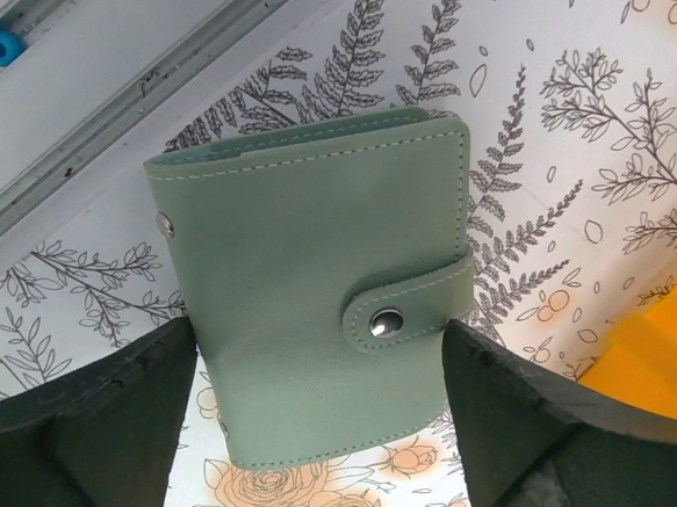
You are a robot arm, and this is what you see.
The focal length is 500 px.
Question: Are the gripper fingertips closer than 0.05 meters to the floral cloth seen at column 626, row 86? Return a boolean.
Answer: False

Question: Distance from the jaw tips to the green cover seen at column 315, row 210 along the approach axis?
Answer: Around 0.8 centimeters.

